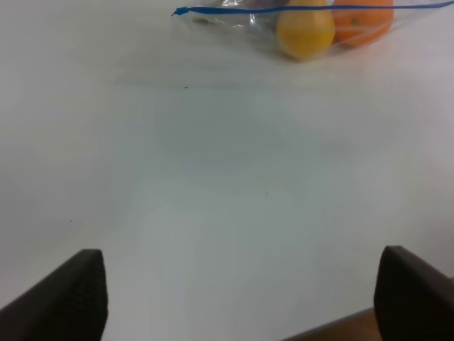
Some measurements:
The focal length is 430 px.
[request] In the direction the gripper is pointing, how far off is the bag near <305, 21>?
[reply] 0.374 m
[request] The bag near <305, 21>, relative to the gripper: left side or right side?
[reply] right
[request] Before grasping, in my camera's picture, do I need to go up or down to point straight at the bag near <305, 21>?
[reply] up
